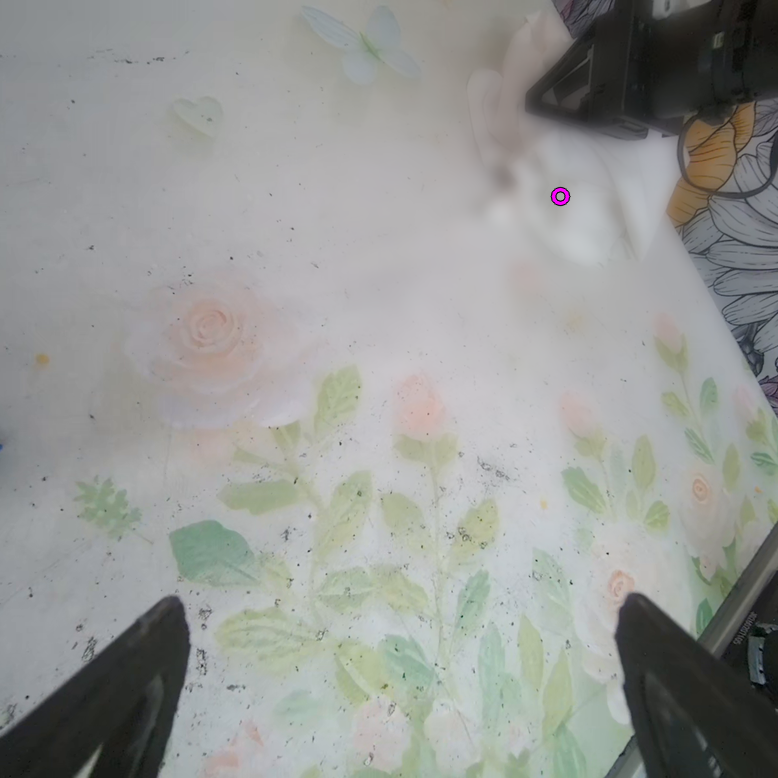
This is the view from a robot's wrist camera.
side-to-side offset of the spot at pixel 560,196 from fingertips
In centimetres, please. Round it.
It's 16 centimetres to the right.

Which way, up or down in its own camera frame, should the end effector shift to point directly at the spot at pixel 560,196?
Looks like up.

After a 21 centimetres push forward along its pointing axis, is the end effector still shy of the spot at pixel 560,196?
Yes

